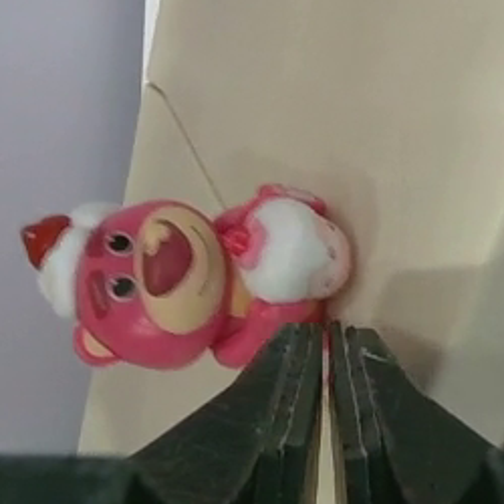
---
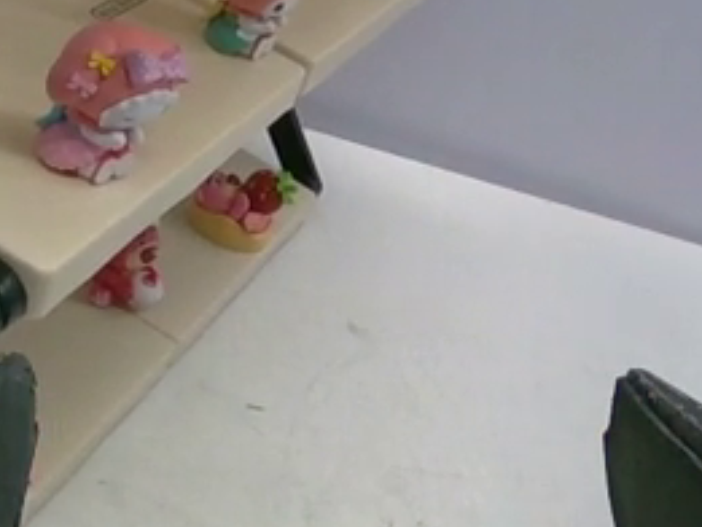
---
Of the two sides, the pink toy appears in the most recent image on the left.
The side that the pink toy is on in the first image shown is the left.
